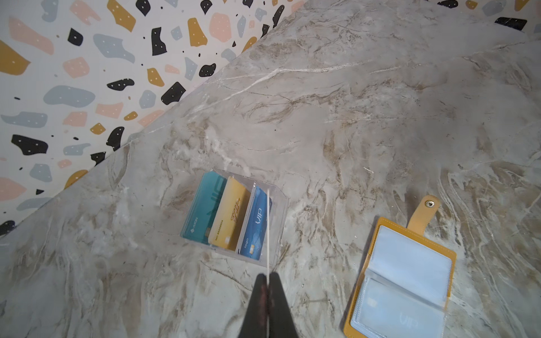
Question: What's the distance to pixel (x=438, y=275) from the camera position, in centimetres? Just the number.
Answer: 25.2

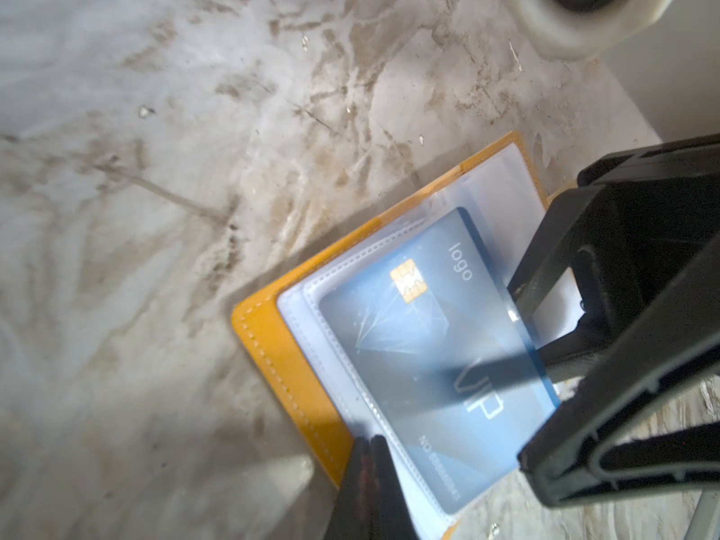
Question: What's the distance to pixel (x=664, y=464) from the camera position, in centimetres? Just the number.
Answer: 6.5

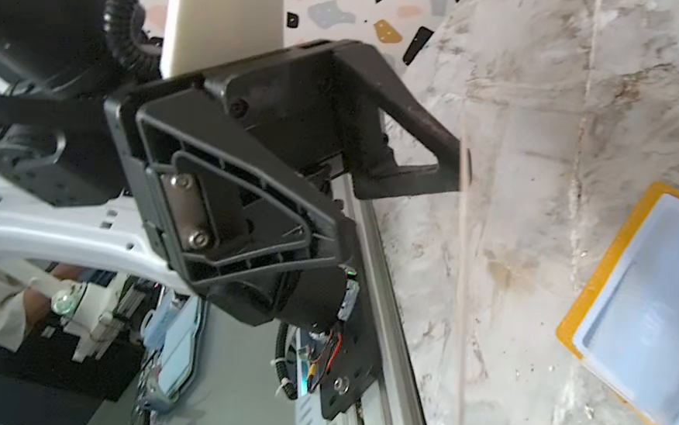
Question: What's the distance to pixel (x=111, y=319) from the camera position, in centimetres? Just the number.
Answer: 133.9

